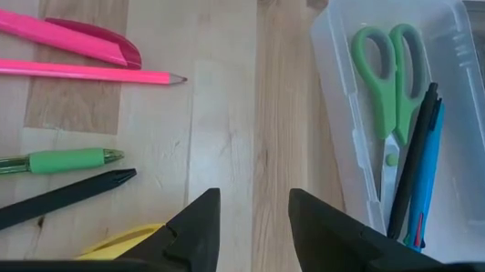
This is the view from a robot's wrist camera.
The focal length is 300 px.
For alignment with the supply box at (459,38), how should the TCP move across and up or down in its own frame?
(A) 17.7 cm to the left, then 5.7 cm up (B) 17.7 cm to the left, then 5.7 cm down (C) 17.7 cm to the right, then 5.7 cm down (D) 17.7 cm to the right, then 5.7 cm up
D
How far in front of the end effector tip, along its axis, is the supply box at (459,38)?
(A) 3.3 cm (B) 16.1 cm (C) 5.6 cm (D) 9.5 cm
B
